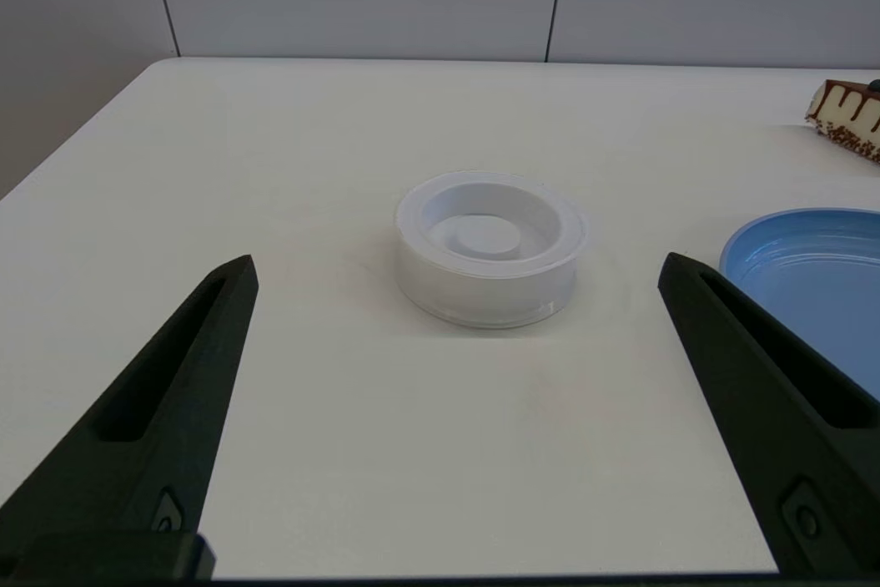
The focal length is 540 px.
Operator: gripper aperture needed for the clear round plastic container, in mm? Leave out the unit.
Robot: 93
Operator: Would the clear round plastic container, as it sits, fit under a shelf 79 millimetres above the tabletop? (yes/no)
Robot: yes
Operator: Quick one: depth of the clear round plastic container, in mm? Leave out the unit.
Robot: 292
